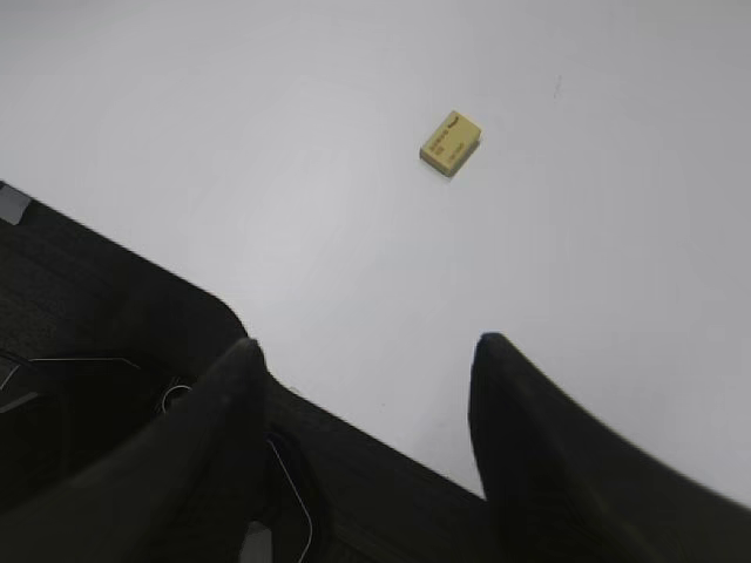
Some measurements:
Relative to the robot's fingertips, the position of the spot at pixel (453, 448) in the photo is lower.
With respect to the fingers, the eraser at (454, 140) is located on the right.
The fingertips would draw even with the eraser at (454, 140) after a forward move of 227 millimeters.
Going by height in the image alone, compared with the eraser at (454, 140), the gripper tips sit lower.
